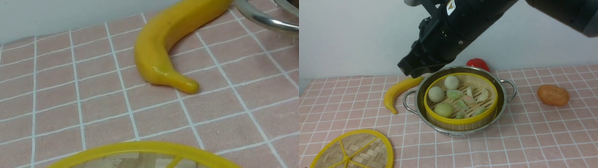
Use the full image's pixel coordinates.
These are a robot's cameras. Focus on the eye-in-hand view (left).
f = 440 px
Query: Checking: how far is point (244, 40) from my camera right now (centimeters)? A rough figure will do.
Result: About 46 centimeters from the camera.
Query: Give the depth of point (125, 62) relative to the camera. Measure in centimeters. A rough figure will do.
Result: It's 46 centimeters away.
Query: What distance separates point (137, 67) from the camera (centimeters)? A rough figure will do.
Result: Around 43 centimeters.
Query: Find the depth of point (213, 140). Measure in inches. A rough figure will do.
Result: Its depth is about 14 inches.
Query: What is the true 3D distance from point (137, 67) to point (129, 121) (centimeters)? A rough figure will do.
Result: Roughly 7 centimeters.
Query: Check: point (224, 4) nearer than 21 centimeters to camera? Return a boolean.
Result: False
